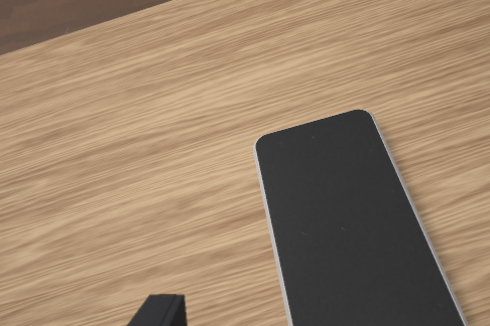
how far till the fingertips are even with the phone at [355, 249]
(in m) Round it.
0.09 metres
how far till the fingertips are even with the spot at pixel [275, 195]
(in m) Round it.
0.11 metres
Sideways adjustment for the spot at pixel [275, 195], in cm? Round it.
left 2 centimetres
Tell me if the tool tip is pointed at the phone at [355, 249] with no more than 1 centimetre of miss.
no
